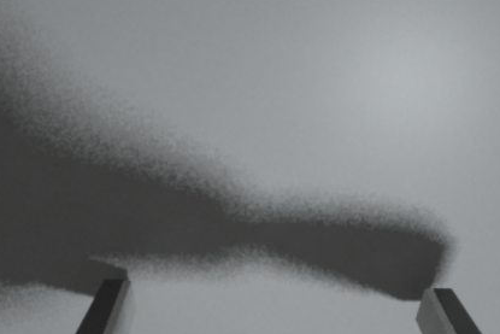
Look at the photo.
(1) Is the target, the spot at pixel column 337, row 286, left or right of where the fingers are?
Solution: Right.
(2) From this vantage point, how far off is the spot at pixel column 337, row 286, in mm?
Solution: ~130 millimeters.
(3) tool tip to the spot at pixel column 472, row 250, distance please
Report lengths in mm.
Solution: ~57 millimeters.
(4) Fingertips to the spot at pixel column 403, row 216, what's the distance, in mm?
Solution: ~42 millimeters.
